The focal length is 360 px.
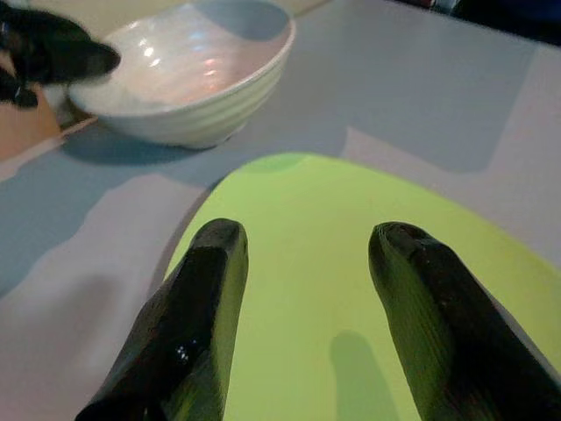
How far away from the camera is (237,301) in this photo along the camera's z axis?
8.3cm

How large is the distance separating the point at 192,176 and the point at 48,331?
0.12 meters

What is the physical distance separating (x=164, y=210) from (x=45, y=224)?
0.224 feet

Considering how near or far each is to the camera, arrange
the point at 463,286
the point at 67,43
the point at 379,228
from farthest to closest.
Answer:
the point at 67,43
the point at 379,228
the point at 463,286

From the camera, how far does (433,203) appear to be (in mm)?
224

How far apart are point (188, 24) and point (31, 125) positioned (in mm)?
146

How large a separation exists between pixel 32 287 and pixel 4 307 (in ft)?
0.04

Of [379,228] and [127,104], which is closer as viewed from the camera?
[379,228]

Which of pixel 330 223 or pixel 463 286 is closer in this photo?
pixel 463 286

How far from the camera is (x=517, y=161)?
278mm

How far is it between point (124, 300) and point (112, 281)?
0.53 inches

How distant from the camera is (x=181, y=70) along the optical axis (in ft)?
1.00

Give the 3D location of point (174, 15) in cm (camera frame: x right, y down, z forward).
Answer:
(-8.7, -15.8, 29.1)

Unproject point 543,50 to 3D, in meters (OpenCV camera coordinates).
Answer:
(0.331, -0.197, 0.443)

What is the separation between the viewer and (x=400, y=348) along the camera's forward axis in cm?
8.4

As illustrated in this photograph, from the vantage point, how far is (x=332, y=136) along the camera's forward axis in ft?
0.93

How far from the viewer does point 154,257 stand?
0.642 ft

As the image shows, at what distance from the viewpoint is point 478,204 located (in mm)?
238

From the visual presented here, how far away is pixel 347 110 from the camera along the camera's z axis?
313 mm

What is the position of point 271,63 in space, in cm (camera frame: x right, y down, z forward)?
(-0.6, -9.0, 22.1)

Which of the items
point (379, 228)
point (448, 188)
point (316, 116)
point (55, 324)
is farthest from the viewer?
point (316, 116)

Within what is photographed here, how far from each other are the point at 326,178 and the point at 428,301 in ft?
0.56
